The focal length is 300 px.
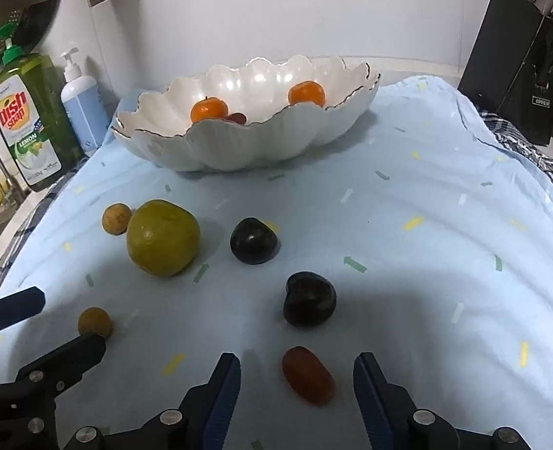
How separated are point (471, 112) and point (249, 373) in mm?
418

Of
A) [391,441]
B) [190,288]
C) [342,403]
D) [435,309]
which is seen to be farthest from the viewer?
[190,288]

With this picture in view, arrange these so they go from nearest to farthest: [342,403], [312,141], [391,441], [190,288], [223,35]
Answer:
[391,441]
[342,403]
[190,288]
[312,141]
[223,35]

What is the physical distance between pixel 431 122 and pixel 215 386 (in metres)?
0.370

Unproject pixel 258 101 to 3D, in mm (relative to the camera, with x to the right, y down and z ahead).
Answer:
(-26, -174, 396)

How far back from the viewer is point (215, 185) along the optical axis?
25.9cm

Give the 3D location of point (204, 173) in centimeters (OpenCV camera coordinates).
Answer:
(-6.7, -5.0, 27.5)

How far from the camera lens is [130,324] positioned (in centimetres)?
15.9

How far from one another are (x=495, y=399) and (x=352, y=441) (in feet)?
0.234

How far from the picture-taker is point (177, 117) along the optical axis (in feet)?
1.216

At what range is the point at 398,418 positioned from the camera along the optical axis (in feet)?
0.214

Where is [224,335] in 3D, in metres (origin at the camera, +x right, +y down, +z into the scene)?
(-0.028, 0.056, 0.146)

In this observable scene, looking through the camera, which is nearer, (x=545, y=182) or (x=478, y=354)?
(x=478, y=354)

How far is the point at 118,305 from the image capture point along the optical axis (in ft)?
0.566

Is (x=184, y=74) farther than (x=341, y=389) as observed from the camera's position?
Yes

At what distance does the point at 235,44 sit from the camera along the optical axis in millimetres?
399

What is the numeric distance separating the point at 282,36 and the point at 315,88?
146mm

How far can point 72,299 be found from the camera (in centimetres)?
18.3

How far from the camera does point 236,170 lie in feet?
0.886

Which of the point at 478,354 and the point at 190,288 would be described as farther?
the point at 190,288

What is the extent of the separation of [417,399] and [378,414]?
0.050 m

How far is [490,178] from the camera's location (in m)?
0.227

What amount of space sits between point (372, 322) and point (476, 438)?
8.7 centimetres
